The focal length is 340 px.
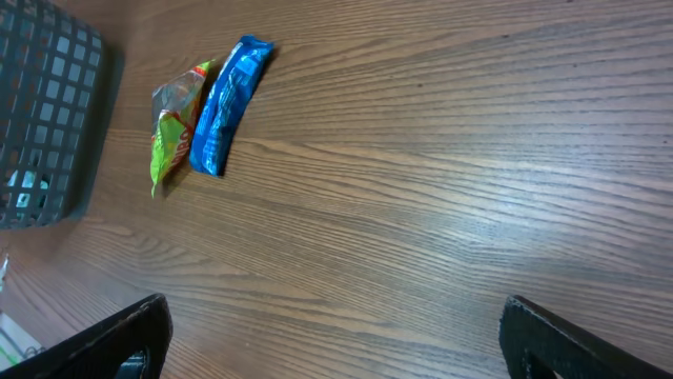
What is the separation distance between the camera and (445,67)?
32.7 centimetres

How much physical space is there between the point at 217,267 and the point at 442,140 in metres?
0.319

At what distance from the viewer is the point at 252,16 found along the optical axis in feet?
1.538

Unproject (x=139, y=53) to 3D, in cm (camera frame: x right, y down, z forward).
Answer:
(-34.5, -24.0, 60.2)

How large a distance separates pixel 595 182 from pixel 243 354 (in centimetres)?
39.7

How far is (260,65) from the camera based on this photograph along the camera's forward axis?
1.416 ft

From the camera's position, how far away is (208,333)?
43.7cm

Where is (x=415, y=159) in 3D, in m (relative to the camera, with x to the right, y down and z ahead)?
(0.080, -0.028, 0.331)

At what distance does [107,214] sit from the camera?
0.587 metres

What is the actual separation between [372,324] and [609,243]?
20.7 cm

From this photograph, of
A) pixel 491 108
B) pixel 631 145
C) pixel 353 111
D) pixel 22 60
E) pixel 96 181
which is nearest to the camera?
pixel 631 145

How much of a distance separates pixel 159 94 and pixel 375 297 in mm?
409

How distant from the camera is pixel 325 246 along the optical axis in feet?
1.207

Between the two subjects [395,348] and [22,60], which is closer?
[395,348]

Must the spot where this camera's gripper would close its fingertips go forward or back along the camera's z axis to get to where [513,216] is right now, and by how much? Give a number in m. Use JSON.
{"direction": "forward", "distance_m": 0.188}

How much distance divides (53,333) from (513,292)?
783 mm

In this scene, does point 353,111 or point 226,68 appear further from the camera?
point 226,68

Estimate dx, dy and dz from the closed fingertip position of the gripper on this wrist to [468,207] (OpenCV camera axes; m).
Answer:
(0.120, -0.017, 0.206)

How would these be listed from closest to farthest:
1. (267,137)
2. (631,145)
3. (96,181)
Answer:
(631,145), (267,137), (96,181)

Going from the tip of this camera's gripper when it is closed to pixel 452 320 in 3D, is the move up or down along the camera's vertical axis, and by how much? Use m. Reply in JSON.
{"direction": "down", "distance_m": 0.081}

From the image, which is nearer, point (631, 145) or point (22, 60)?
point (631, 145)

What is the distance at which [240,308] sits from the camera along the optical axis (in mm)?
416

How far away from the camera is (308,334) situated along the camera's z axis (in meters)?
0.365

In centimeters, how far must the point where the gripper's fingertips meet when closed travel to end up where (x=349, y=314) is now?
26.7

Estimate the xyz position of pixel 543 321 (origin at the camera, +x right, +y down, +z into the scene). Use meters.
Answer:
(0.047, 0.030, 0.076)

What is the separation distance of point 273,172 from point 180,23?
0.334 metres

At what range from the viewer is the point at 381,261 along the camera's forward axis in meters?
0.335
